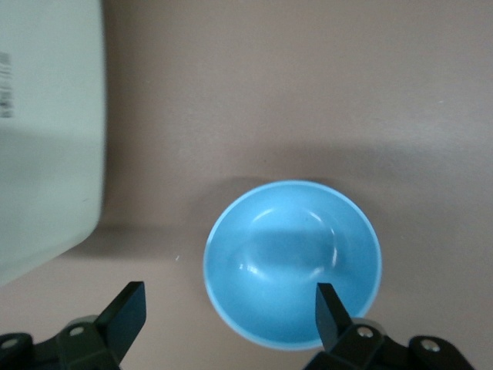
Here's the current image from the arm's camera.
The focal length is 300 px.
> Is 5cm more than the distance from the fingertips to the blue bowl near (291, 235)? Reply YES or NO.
NO
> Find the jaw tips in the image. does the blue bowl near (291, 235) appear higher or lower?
higher
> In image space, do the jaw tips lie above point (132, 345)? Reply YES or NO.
YES
